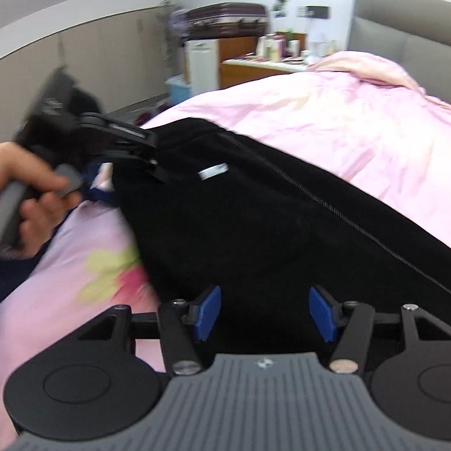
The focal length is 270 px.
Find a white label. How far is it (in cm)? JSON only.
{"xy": [213, 172], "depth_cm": 30.6}
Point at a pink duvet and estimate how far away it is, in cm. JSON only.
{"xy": [394, 136], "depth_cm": 44.3}
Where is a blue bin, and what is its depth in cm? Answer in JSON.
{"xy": [179, 87], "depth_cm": 194.4}
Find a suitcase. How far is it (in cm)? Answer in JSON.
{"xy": [226, 18], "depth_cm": 127.6}
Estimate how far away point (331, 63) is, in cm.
78.7
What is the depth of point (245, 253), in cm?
20.5
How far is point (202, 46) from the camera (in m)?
1.444
